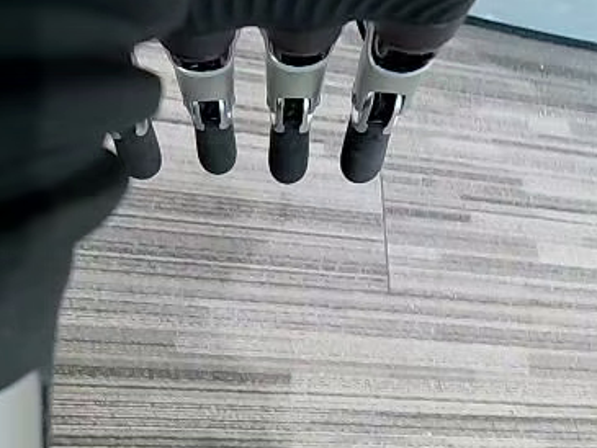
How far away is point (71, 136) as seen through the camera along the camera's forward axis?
0.182ft

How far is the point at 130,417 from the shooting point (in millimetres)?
514

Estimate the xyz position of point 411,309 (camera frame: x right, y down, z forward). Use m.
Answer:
(0.138, 0.107, 0.644)

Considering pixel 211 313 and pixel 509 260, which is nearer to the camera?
pixel 211 313

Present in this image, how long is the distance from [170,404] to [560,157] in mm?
654

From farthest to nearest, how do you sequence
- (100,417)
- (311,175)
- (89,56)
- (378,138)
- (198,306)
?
(311,175)
(198,306)
(100,417)
(378,138)
(89,56)

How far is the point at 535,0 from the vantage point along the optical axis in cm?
78.9

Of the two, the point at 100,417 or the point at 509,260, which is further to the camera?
the point at 509,260

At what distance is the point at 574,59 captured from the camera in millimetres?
895

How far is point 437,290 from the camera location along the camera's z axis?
0.66m

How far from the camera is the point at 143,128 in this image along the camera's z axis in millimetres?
131

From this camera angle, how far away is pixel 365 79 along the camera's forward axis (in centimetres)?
14.0

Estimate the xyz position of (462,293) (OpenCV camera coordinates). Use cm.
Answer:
(20.6, 8.9, 67.1)

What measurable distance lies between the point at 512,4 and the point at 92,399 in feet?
2.56

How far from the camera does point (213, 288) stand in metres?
0.59

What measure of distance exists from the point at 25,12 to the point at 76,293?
55.4 centimetres

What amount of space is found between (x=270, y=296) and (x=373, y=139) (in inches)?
17.62
